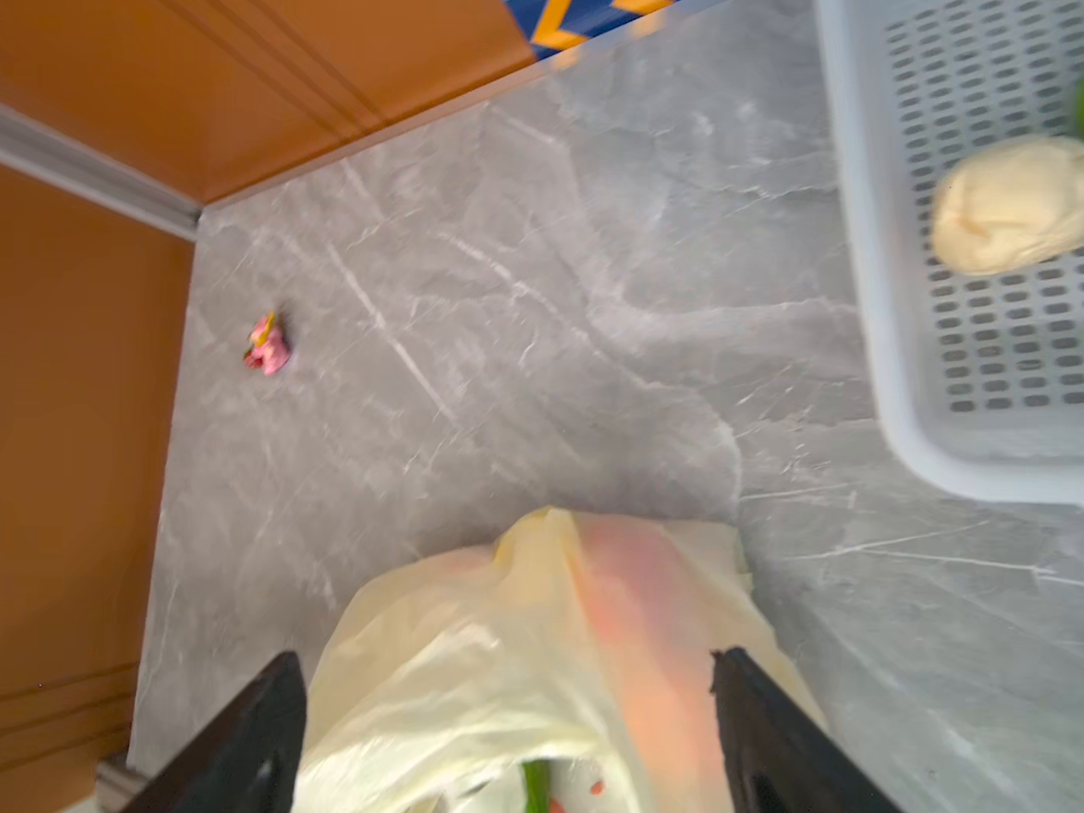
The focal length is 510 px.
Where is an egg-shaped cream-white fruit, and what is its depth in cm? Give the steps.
Location: (1031, 205)
Endpoints: (1008, 141), (1046, 260)
Size in pixels = sqrt((1046 - 1008)^2 + (260 - 141)^2) = 125 px
True size ≈ 6.0 cm
Distance = focal length * true size / size in pixels = 510 * 6.0 / 125 = 24.5 cm
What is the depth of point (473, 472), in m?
0.47
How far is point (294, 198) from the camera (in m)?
0.67
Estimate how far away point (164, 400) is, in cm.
76.4
